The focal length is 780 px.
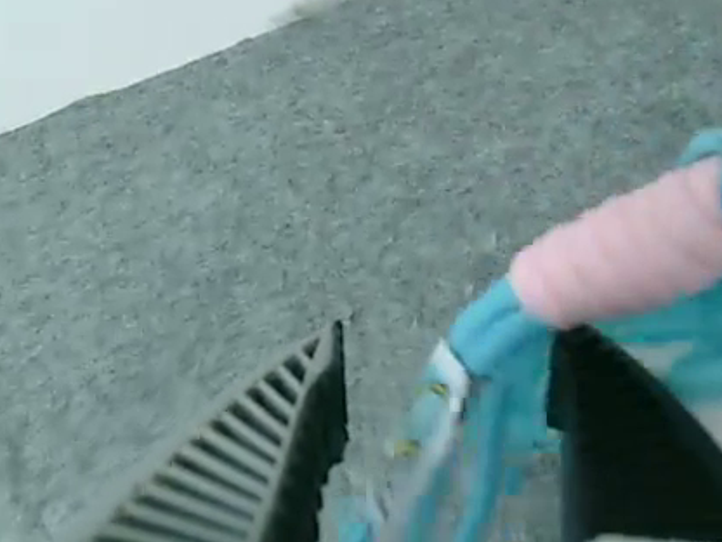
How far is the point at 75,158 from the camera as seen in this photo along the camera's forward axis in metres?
0.433

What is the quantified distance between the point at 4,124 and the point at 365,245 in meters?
0.278

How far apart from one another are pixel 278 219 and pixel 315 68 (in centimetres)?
9.6

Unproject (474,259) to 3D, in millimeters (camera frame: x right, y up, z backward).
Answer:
(50, 5, -343)

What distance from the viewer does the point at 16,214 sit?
42.4 centimetres

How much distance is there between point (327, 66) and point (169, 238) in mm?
124

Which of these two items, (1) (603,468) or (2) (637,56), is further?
(2) (637,56)

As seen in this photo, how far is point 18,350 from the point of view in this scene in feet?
1.249

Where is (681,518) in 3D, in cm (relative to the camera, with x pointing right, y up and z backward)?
(3.3, -2.5, -8.0)

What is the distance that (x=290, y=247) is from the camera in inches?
14.55

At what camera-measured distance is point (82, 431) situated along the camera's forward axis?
35.1cm

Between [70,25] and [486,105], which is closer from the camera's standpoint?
[486,105]

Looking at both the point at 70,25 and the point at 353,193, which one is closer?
the point at 353,193

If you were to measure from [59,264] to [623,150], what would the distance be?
27.8cm

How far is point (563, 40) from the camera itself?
1.288 feet

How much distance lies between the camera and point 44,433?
1.166 ft

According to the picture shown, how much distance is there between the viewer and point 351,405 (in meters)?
0.325
